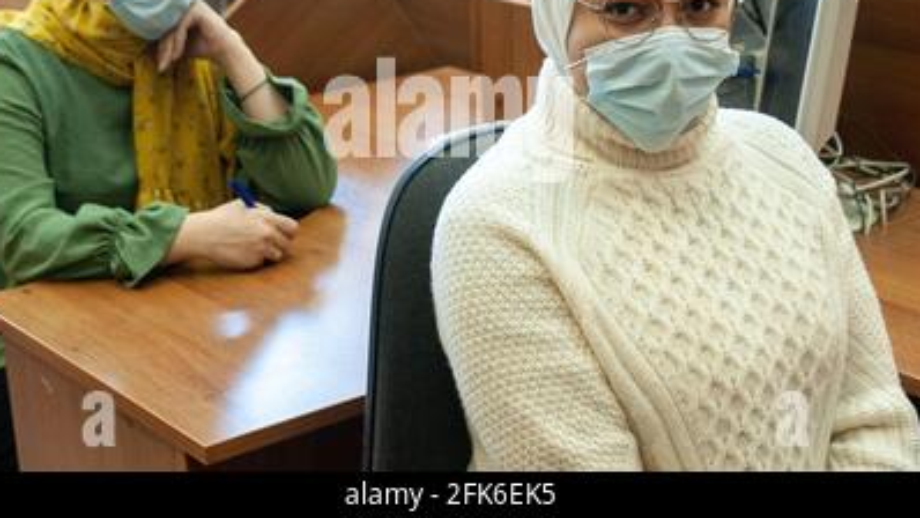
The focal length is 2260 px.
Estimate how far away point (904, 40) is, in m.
3.069
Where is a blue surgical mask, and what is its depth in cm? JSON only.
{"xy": [657, 82], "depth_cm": 212.0}
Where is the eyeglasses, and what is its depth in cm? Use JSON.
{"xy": [653, 10], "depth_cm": 211.5}
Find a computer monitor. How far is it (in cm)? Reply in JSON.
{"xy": [810, 31], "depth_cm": 272.4}
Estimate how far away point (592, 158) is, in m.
2.147
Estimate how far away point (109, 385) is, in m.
2.470
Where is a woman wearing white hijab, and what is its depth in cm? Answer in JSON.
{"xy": [655, 230], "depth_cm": 211.8}
